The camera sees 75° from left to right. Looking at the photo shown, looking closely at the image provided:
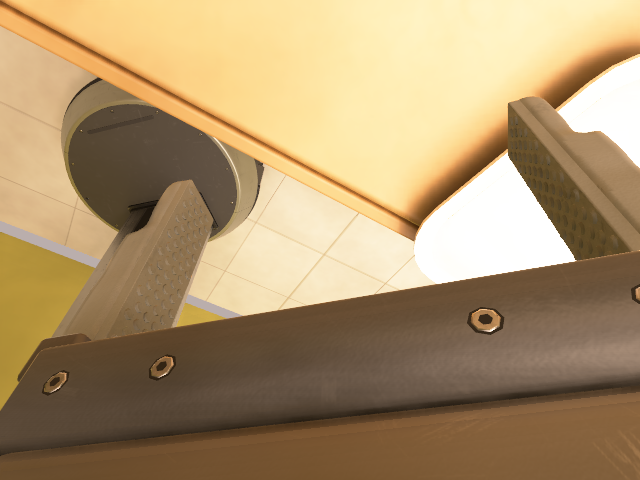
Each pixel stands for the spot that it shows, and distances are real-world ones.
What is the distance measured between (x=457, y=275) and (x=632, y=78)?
8.22 inches

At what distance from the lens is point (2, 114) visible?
132.4 centimetres

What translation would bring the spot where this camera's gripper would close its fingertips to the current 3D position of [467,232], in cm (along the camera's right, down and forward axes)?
(13.3, 1.9, 25.2)

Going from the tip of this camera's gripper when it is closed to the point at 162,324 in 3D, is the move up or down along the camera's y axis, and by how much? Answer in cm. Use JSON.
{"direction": "down", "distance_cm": 5.0}

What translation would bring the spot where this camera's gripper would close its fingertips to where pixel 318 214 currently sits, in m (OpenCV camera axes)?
(-0.014, -0.067, 1.384)

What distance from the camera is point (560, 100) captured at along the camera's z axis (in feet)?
1.062

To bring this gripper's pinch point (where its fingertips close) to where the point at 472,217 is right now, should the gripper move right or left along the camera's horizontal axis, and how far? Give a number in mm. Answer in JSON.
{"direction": "right", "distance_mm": 133}

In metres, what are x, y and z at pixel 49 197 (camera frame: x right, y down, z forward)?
(-0.985, -0.155, 1.526)

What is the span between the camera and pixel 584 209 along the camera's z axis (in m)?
0.092

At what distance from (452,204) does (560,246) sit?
0.460 ft

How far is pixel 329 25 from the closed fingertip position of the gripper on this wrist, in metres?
0.191

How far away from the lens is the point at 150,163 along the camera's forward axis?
3.699ft

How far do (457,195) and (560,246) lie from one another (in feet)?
0.468

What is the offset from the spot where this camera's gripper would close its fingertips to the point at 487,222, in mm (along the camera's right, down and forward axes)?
(149, 10, 243)

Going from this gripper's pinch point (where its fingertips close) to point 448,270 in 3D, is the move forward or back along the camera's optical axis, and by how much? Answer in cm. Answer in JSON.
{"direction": "forward", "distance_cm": 25.8}

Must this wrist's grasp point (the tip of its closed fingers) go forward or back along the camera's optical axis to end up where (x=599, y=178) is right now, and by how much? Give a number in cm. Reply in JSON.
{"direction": "back", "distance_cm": 5.8}

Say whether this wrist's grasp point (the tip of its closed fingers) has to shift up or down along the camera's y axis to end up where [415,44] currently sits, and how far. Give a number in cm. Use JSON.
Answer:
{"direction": "up", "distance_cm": 11.5}

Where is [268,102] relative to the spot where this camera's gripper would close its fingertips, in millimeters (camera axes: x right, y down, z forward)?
(-49, -83, 182)

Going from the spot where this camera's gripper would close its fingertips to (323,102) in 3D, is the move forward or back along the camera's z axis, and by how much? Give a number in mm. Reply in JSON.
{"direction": "forward", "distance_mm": 181}

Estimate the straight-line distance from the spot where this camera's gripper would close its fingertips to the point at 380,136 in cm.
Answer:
21.1
